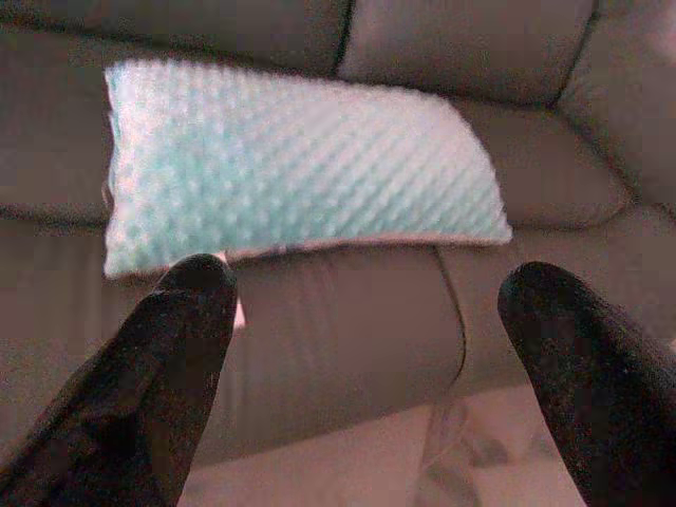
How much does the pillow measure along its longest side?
Around 40.1 cm long.
